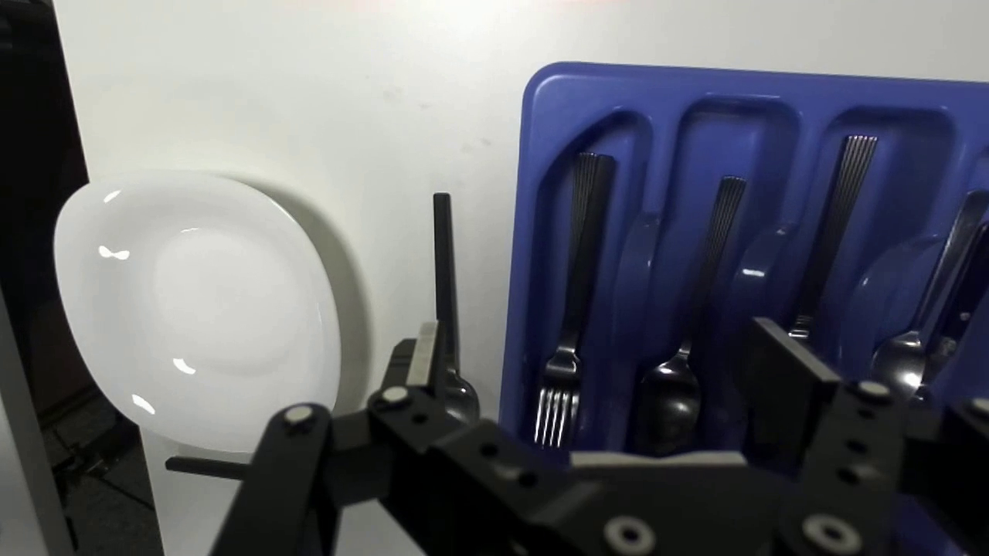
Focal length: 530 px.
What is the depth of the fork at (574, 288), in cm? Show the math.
Physical size ≈ 19.5 cm
Edge pixels: (551, 445), (595, 154)
Apparent size = √((595 − 551)² + (445 − 154)²) = 294 px
Distance from the camera = focal length × physical size / apparent size = 530 × 19.5 / 294 = 35.2 cm
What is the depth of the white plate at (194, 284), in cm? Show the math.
Physical size ≈ 21.3 cm
Edge pixels: (164, 172), (238, 451)
Apparent size = √((238 − 164)² + (451 − 172)²) = 289 px
Distance from the camera = focal length × physical size / apparent size = 530 × 21.3 / 289 = 39.1 cm
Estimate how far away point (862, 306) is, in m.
0.311
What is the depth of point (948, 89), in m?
0.241
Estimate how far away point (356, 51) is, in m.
0.325
